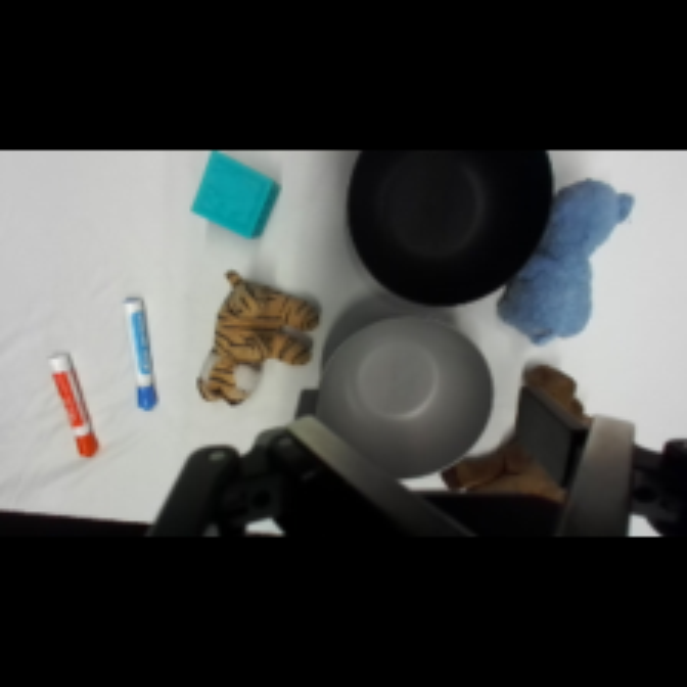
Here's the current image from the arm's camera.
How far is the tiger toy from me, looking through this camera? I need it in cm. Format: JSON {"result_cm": 34.1}
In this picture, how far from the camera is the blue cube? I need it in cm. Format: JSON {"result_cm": 32.1}
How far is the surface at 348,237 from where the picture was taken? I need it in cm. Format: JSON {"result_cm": 38.2}
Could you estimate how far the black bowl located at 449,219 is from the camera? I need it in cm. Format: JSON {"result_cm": 37.8}
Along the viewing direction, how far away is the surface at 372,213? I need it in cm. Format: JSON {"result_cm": 36.4}
